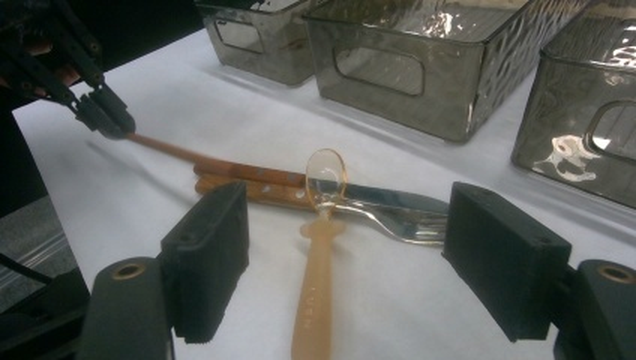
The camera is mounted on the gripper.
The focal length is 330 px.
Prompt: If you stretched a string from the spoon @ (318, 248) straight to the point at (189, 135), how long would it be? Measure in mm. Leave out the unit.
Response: 200

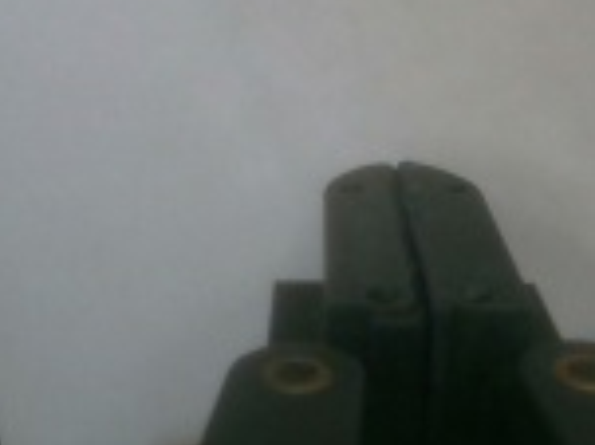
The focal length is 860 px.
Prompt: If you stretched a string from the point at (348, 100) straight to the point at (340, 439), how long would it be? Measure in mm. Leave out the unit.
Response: 66

